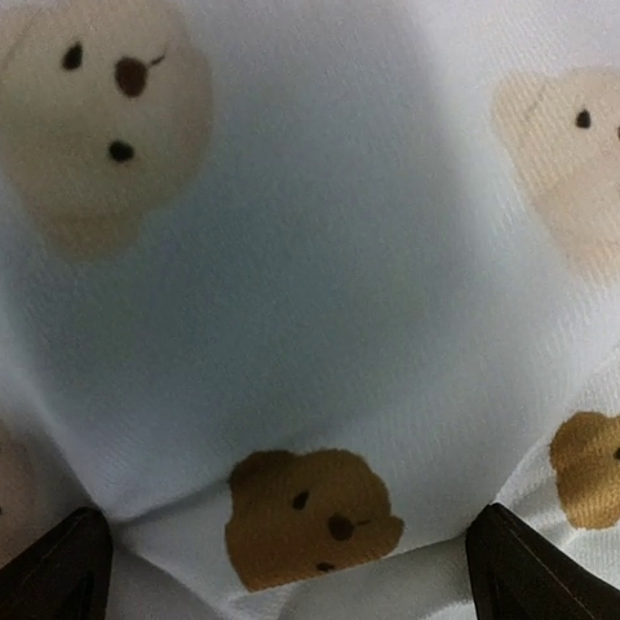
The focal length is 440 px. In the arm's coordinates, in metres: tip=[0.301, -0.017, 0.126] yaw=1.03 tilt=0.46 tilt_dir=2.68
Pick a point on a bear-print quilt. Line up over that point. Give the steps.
Bear-print quilt: pixel (286, 284)
Going straight down, the gripper lands at: (290, 537)
Error right in the image ~ 0.001 m
Error up in the image ~ 0.057 m
Image right, in the arm's axes = (cos(yaw), sin(yaw)) = (cos(1.03), sin(1.03)) = (0.515, 0.857)
Image up, in the arm's axes = (-sin(yaw), cos(yaw)) = (-0.857, 0.515)
Move = error right * image right + error up * image up = 0.001 * (0.515, 0.857) + 0.057 * (-0.857, 0.515) = (-0.048, 0.030) m
Target = tip + move = (0.301, -0.017) + (-0.048, 0.030) = (0.253, 0.013) m
Length of the move = sqrt((-0.048)**2 + 0.030**2) = 0.057 m
Lined up before moving (within 0.02 m)? 0.057 >= 0.02, so no
